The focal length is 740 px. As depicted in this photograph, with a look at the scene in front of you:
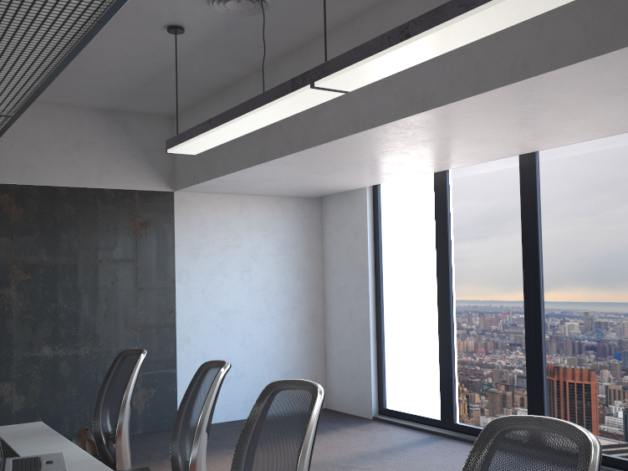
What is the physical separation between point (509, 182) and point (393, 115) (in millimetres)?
2159

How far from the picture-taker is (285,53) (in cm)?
598

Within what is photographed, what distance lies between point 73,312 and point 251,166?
250 cm

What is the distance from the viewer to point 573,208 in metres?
5.91

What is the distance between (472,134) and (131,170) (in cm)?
406

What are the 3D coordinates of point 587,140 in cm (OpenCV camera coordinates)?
(217, -75, 580)

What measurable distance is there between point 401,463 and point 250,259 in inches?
129

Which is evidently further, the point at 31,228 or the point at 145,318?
the point at 145,318

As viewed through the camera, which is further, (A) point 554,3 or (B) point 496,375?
(B) point 496,375

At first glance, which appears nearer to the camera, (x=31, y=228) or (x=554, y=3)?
(x=554, y=3)

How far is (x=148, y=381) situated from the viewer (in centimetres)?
784

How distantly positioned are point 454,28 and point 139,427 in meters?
6.18

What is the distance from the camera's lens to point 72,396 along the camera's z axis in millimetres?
7443

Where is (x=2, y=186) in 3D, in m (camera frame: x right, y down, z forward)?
(-2.96, -0.47, 7.26)

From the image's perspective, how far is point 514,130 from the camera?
5083mm

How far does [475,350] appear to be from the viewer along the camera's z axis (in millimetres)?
6851

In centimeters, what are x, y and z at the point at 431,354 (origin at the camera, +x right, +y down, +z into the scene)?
(119, 119, 739)

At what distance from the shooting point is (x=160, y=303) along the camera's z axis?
26.1ft

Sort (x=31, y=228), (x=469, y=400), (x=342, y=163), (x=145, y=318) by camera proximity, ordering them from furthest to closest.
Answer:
(x=145, y=318) > (x=31, y=228) > (x=469, y=400) > (x=342, y=163)

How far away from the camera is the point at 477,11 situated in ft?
8.49

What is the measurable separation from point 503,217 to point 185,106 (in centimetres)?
342

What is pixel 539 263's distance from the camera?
243 inches

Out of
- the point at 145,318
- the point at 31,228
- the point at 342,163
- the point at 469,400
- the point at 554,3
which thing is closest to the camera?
the point at 554,3
